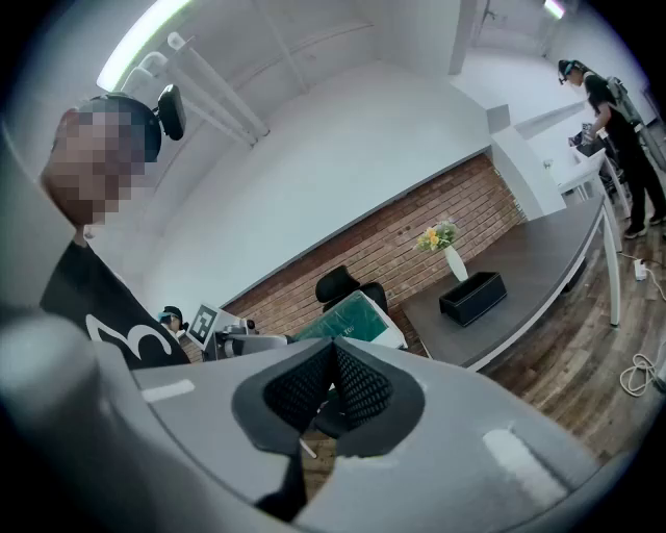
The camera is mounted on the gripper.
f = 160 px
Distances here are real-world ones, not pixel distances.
[request] How far are the spot at x=255, y=223 and the spot at x=426, y=273 from each other?
[reply] 1385 mm
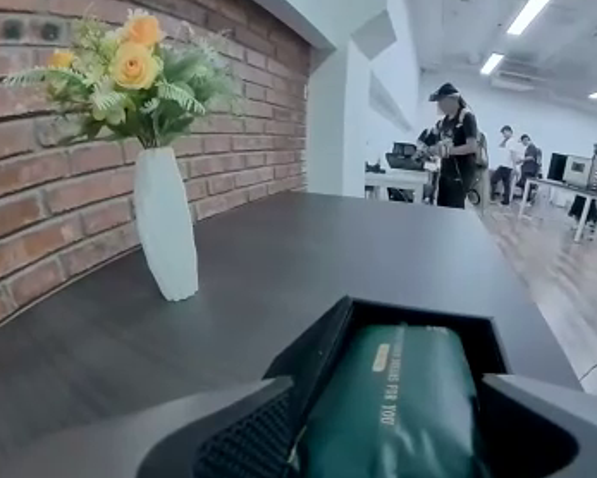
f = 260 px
[request] How far are the spot at x=544, y=100 and the spot at x=578, y=398 from each other?
[reply] 6079 mm
